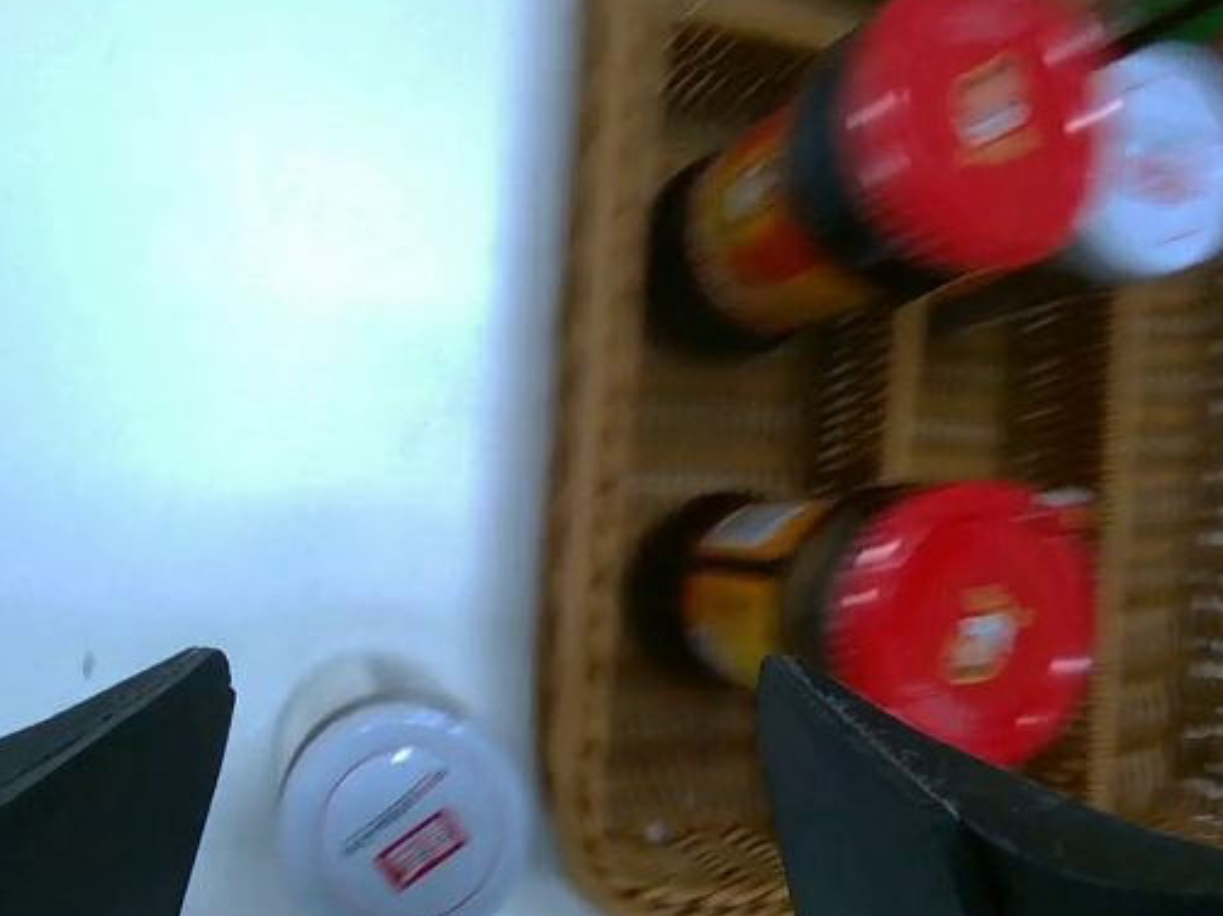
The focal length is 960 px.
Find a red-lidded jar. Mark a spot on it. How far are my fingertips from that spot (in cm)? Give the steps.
Where the fingertips would meet: pixel (487, 675), depth ≈ 14.9 cm
Red-lidded jar: pixel (926, 162), depth ≈ 20.3 cm
Ahead = object depth - fingertip depth = 20.3 - 14.9 = 5.4 cm
Right of the fingertips ≈ 9.2 cm
Down from the fingertips ≈ -10.3 cm
Distance = √(ahead² + right² + down²) = √(5.4² + 9.2² + (-10.3)²) = 14.8 cm
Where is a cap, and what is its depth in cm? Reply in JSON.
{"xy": [961, 620], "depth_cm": 20.9}
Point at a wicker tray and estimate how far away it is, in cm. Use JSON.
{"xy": [1160, 398], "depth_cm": 38.6}
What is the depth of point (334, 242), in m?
0.31
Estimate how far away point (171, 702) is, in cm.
12.8
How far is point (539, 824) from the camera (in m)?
0.34
